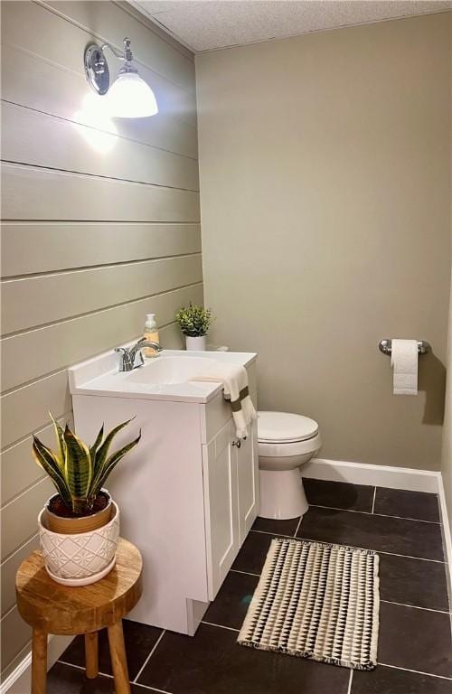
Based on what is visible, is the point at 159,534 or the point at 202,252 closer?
the point at 159,534

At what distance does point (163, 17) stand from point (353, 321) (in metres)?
1.65

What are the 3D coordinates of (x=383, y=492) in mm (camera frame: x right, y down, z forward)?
(817, 756, 2855)

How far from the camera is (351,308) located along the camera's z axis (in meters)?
2.81

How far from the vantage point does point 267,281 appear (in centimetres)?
294

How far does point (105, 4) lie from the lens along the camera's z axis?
2.06 m

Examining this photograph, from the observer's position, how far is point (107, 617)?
4.58 feet

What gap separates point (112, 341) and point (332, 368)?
1242mm

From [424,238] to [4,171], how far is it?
1.90 meters

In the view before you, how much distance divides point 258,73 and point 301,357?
146 cm

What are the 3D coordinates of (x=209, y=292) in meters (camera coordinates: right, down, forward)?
(-0.09, -0.30, 3.07)

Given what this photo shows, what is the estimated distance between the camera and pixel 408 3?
2359 mm

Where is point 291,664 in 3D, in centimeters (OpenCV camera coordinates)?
(21, 103, 178)

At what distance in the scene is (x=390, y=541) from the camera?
2.43 metres

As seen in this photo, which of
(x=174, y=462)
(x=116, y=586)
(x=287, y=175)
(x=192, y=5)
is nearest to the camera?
(x=116, y=586)

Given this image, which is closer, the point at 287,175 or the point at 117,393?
the point at 117,393

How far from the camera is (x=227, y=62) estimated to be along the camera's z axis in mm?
2816

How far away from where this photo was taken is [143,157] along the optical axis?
2.38 metres

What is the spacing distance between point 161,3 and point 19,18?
0.84 meters

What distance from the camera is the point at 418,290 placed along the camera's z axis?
269 centimetres

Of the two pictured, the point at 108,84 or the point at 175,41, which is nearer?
the point at 108,84

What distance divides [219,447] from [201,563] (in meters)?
0.39

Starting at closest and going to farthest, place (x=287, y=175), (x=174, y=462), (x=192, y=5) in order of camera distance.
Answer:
(x=174, y=462) → (x=192, y=5) → (x=287, y=175)
